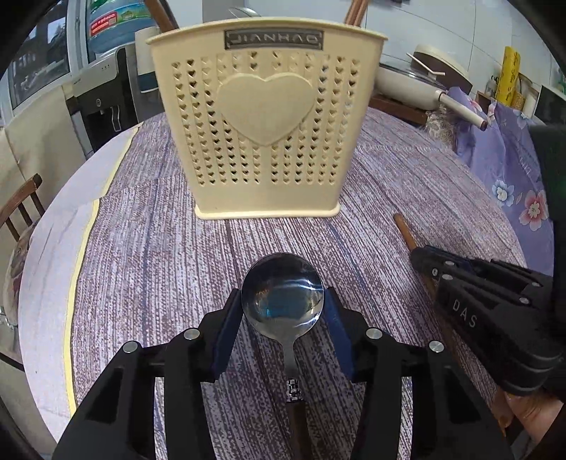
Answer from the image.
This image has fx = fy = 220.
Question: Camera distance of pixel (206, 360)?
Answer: 65 millimeters

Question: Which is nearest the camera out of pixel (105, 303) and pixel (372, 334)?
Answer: pixel (372, 334)

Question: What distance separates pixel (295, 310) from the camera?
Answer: 105 millimeters

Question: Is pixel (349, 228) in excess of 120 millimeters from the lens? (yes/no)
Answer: yes

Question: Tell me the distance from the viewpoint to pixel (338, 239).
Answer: 173 millimeters

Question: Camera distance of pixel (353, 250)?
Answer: 167 millimeters

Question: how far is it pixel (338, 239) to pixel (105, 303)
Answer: 200 millimeters

